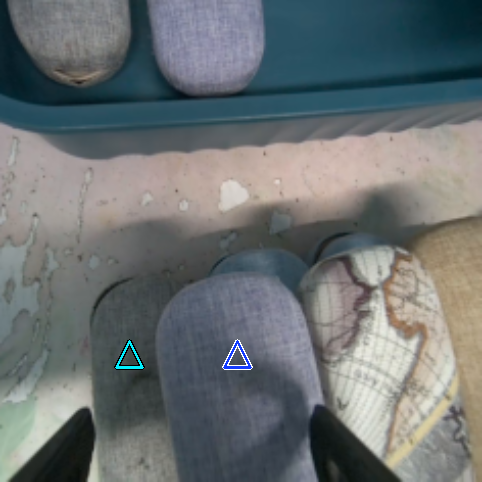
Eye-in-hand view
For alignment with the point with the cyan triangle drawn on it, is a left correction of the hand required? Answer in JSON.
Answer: {"value": true}
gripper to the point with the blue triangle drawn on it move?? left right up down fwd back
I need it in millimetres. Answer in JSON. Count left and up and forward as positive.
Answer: {"left_mm": -12, "up_mm": 17, "forward_mm": 7}
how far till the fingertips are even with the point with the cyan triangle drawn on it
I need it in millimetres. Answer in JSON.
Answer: {"value_mm": 36}
